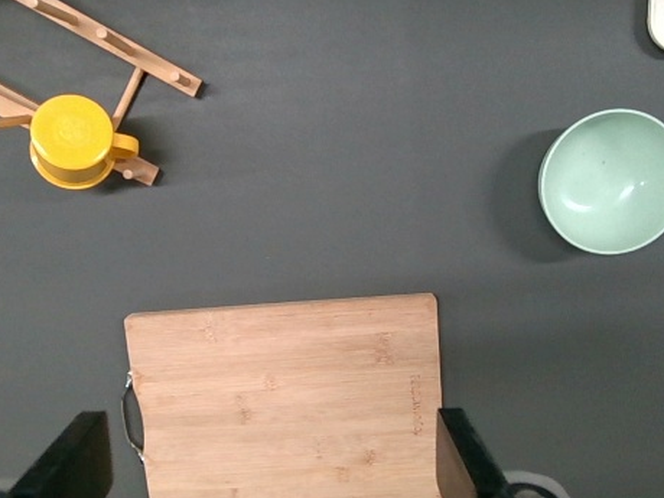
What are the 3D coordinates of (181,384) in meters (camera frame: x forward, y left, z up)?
(0.605, 0.164, -0.147)

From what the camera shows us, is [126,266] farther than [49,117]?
Yes

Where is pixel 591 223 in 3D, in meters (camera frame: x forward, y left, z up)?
(0.569, -0.260, 0.026)

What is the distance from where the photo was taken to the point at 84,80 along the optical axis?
56.1cm

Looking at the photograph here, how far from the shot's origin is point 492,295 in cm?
59.9

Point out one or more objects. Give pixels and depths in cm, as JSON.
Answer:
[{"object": "board", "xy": [286, 404], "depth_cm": 60.7}]

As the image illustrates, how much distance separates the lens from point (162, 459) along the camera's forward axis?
622 millimetres

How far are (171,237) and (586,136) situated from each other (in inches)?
17.08

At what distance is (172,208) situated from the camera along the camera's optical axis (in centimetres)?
58.5

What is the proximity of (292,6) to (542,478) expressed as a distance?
573mm

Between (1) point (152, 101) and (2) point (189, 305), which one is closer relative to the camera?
(1) point (152, 101)

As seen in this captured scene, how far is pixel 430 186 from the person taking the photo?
58.0 cm

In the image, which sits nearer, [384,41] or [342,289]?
[384,41]

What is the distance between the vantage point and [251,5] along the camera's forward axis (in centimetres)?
55.0

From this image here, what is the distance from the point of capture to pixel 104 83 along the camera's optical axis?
22.12 inches

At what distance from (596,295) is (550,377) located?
0.101 meters

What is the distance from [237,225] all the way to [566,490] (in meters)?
0.467

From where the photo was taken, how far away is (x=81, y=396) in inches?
24.40
